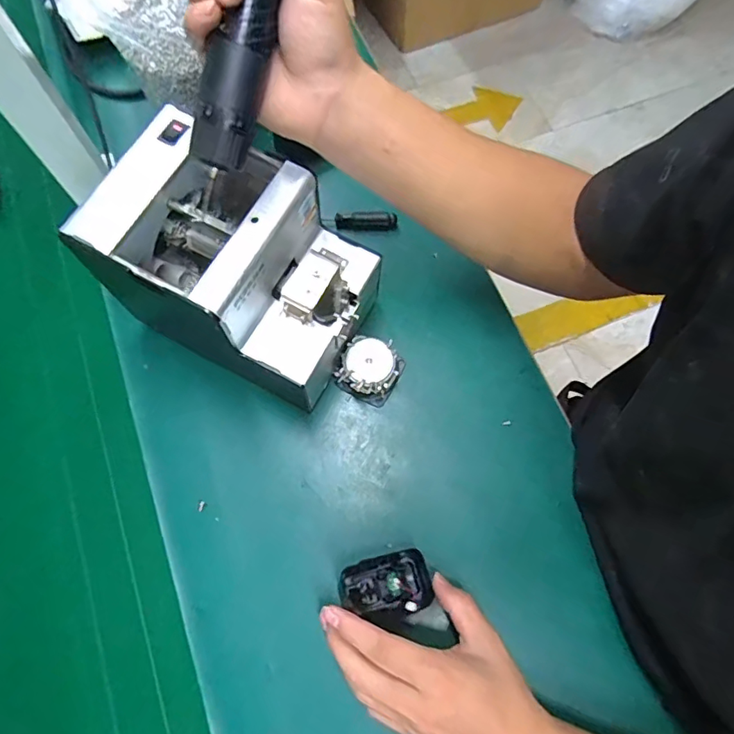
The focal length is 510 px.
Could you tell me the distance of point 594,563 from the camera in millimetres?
405

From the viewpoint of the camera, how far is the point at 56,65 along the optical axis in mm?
564

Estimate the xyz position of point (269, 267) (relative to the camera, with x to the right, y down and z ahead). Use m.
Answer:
(-0.074, -0.075, 0.389)

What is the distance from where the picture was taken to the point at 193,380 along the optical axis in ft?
1.483

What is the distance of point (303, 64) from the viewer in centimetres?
28.3

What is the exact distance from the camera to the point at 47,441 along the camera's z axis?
0.445 metres

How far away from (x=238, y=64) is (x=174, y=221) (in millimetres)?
140

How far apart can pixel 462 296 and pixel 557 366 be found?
0.869 m

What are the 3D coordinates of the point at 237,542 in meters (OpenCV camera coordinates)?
(-0.103, 0.140, 0.410)

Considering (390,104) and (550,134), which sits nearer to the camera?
(390,104)

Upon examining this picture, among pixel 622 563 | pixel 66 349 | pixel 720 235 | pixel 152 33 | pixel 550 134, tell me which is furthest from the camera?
pixel 550 134

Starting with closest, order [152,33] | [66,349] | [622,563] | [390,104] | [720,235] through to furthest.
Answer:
[720,235], [390,104], [622,563], [152,33], [66,349]

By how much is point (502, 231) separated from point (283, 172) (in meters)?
0.159

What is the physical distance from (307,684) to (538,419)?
277 mm

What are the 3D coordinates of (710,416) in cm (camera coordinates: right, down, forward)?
(16.4, 2.4, 24.6)

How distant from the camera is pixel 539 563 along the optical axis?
16.18 inches

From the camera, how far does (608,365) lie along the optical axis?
4.100ft

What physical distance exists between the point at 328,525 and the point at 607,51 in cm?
179.7

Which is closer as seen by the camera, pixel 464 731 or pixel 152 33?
pixel 464 731

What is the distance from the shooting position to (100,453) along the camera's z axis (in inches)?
17.41

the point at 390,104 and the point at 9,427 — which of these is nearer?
the point at 390,104

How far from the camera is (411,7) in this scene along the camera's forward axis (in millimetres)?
1489

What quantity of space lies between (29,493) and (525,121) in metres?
1.543
